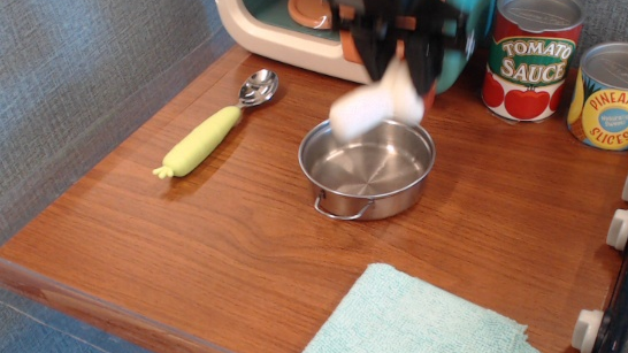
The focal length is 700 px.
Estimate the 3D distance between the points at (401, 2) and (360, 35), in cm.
4.3
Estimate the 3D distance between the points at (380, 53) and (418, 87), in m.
0.037
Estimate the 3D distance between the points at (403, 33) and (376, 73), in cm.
4.1
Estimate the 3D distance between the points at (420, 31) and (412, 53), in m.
0.015
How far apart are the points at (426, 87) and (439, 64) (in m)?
0.022
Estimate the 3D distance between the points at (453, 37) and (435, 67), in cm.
4.6
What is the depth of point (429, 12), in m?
0.433
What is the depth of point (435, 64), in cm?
48.5
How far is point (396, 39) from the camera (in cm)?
46.3
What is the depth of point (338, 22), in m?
0.476
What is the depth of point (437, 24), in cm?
44.8
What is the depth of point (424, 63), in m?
0.455
